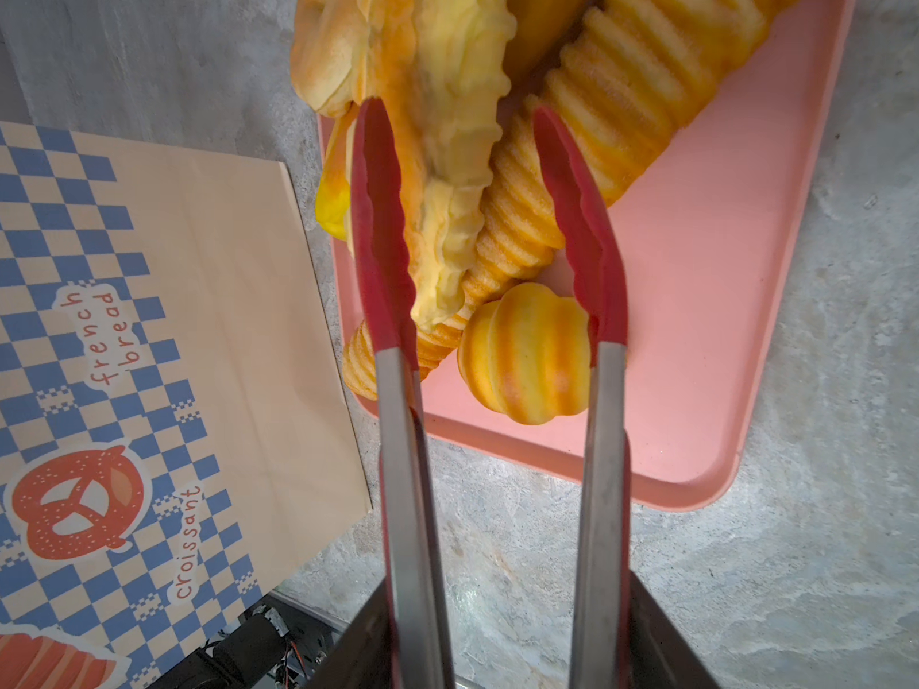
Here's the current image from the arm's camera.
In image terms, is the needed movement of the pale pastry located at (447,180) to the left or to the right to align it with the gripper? right
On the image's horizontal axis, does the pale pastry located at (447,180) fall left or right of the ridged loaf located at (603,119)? left
